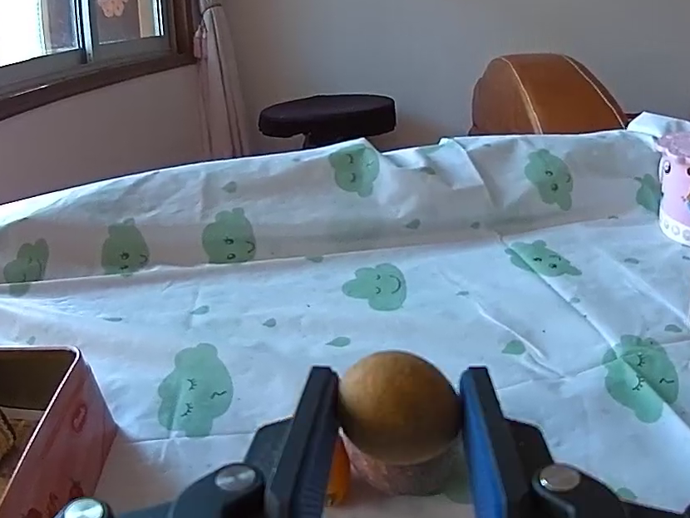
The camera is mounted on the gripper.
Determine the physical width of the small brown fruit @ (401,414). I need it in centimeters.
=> 2.5 centimeters.
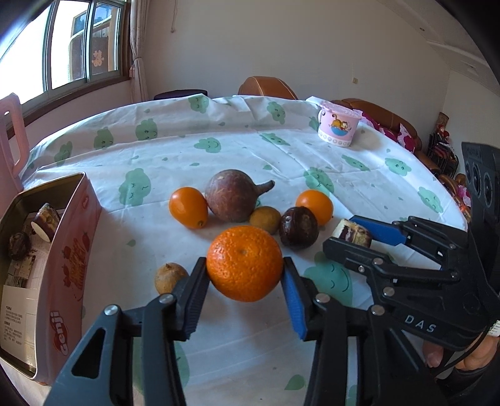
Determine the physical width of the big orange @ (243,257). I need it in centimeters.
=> 4.3 centimeters.
